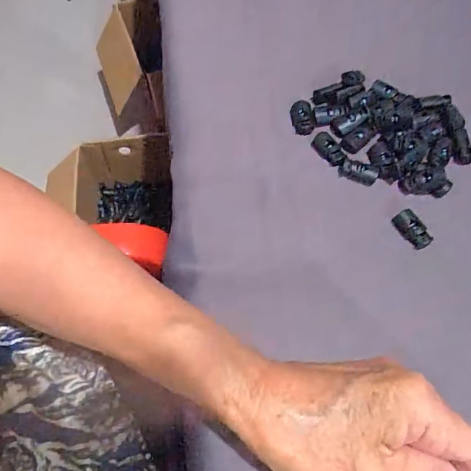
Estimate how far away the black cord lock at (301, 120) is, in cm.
35.1
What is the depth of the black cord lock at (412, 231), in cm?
30.3
